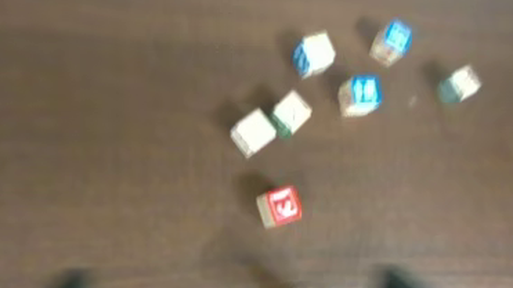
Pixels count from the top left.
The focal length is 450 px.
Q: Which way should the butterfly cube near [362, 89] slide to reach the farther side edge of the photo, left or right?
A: left
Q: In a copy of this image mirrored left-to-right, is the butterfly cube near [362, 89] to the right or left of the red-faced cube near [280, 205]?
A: left
